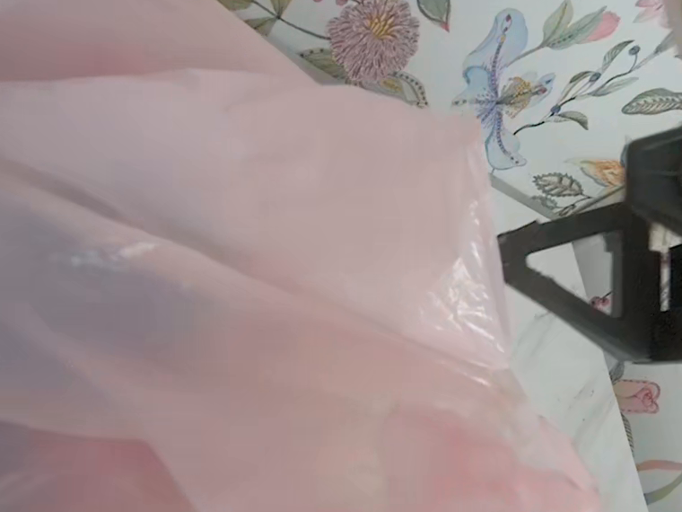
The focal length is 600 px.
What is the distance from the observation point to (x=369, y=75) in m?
0.600

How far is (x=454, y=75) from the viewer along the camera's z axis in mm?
622

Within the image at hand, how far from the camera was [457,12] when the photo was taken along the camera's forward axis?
1.834 feet

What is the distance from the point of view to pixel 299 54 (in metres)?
0.566
